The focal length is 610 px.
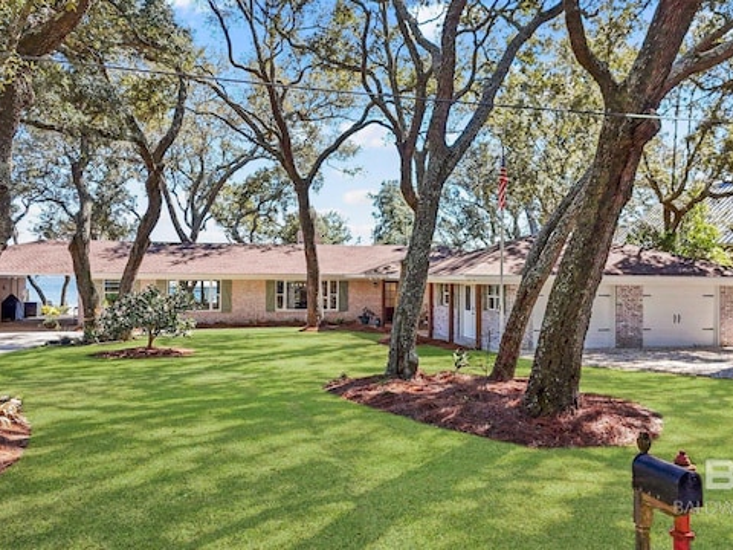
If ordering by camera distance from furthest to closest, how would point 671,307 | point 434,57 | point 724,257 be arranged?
point 724,257
point 671,307
point 434,57

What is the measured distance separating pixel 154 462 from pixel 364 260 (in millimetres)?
22140

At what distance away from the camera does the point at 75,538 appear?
4228 millimetres

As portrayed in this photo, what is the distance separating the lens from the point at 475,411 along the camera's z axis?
7.94 metres

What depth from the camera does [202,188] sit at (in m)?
31.7

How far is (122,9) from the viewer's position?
486 inches

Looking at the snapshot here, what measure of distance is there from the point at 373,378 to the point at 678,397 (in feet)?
15.9

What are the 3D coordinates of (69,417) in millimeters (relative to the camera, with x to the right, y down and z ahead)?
(-3909, 1879, 7902)

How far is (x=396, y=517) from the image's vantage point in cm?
463

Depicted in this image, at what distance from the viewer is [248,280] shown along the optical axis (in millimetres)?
25373

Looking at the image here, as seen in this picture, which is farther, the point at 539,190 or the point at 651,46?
the point at 539,190

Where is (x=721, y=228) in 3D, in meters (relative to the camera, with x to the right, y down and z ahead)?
(15.87, -2.08, 27.45)

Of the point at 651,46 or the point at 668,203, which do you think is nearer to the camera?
the point at 651,46

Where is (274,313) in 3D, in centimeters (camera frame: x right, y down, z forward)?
(-395, 166, 2582)

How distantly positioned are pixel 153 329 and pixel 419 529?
1194 centimetres

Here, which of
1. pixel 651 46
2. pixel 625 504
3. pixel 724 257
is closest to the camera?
pixel 625 504

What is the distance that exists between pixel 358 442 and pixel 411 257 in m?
4.02

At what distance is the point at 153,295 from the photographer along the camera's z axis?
15.3 meters

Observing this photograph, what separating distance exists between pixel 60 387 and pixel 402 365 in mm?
5861

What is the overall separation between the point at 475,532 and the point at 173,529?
2.19 m

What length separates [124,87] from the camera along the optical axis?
603 inches

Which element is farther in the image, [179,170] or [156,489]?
[179,170]

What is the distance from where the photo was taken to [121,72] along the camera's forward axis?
1489 centimetres
